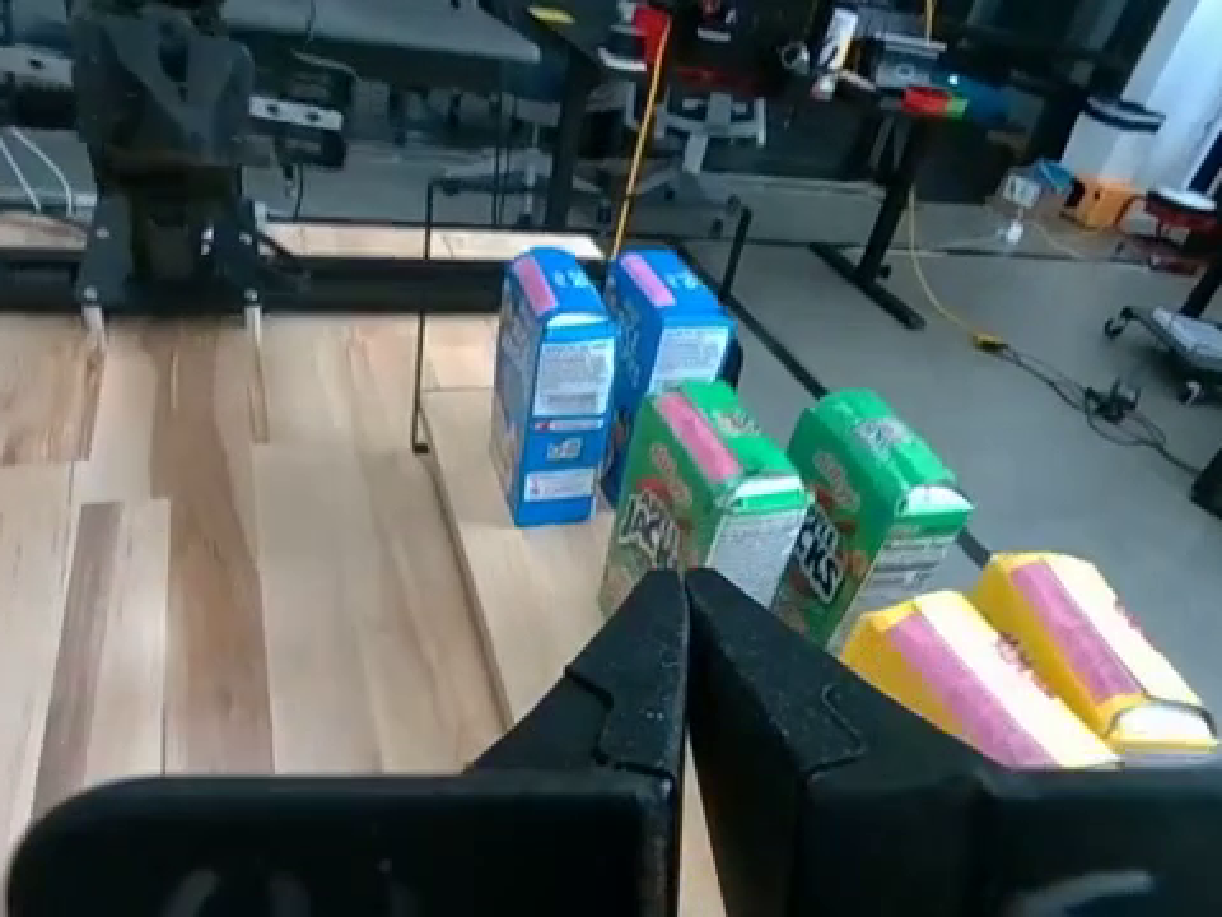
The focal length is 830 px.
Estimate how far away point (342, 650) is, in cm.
41.0
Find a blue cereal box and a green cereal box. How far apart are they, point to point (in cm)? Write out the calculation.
Blue cereal box: at (558, 334), depth ≈ 37.1 cm
Green cereal box: at (711, 505), depth ≈ 29.4 cm
Offset across the image ≈ 9.3 cm
Depth offset = 37.1 − 29.4 = 7.7 cm
Total distance = √(offset across the image² + depth offset²) = √(9.3² + 7.7²) = 12.1 cm
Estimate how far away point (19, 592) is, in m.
0.400
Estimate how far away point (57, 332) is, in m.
0.580
